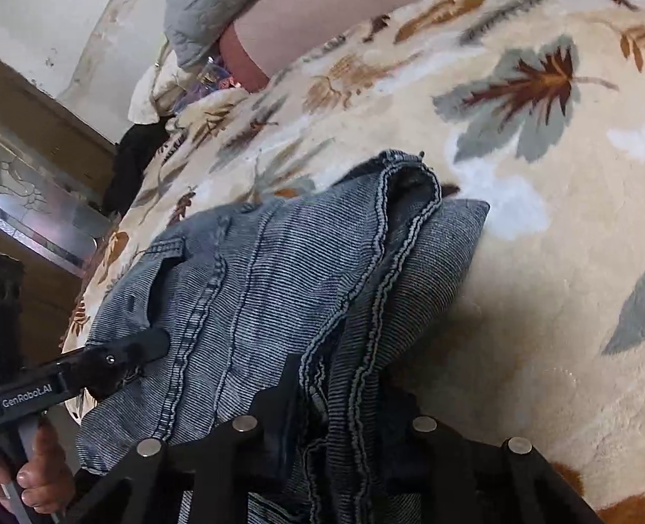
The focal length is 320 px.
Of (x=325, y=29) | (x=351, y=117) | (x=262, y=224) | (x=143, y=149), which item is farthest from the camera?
(x=143, y=149)

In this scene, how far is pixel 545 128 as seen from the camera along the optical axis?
0.490 feet

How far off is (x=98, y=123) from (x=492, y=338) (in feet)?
5.200

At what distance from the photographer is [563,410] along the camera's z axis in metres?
0.085

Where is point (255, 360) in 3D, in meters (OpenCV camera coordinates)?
(-0.029, 0.042, 0.129)

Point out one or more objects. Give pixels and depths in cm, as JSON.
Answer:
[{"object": "dark garment", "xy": [133, 164], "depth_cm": 77.2}, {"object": "pants", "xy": [282, 287], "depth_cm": 13.5}]

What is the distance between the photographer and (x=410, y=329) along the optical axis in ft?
0.346

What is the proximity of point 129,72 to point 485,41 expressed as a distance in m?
1.234

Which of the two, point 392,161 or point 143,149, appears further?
point 143,149

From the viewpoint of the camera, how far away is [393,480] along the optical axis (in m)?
0.062

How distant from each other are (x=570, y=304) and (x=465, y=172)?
4.04 inches

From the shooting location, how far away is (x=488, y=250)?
0.462 ft

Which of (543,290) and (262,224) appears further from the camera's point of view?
(262,224)

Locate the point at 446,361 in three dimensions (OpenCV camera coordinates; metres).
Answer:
(0.054, 0.043, 0.127)

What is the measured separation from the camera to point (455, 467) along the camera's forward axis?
5.8 centimetres

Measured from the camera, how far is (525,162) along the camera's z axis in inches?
5.89

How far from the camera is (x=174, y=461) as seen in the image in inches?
2.49

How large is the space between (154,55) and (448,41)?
3.435 ft
